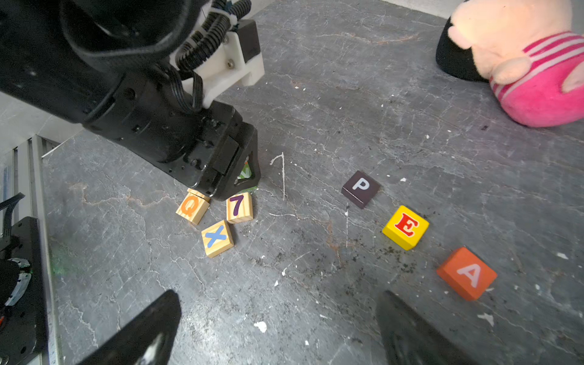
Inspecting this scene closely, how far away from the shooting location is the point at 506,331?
16.9 cm

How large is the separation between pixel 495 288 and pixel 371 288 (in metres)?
0.106

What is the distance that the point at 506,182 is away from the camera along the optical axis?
0.720ft

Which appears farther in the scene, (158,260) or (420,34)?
(420,34)

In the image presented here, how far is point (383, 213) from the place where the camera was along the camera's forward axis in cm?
22.9

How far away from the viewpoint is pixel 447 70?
28.8 cm

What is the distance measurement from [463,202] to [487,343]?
0.387ft

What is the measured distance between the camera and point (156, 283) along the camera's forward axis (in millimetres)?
240

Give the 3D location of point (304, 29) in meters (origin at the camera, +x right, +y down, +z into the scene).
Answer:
(0.048, -0.297, 0.424)

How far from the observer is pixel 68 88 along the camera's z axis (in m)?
0.095

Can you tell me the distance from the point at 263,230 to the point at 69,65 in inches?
7.84

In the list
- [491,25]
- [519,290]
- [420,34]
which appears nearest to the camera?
[519,290]

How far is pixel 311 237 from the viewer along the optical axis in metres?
0.231

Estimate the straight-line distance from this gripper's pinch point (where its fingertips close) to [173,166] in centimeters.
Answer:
12.4

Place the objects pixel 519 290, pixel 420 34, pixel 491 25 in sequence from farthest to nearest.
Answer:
pixel 420 34 → pixel 491 25 → pixel 519 290

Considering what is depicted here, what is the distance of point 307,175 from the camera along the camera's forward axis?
0.268 m

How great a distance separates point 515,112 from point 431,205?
0.138m

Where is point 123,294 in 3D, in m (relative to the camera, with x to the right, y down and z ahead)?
(-0.186, 0.124, 0.242)

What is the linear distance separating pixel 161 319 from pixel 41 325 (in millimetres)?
303

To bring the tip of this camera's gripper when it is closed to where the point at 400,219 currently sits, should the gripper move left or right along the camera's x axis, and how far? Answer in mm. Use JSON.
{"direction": "right", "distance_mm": 118}

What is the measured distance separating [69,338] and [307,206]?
304 millimetres

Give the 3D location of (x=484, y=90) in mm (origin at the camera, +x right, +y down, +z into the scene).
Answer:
(274, -115, 274)

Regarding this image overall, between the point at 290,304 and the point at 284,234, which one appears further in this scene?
the point at 284,234

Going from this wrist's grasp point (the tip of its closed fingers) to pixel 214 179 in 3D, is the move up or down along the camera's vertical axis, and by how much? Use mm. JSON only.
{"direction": "up", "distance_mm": 53}

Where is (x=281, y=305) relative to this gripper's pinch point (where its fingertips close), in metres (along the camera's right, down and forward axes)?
(0.000, 0.065, 0.111)

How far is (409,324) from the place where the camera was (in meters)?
0.072
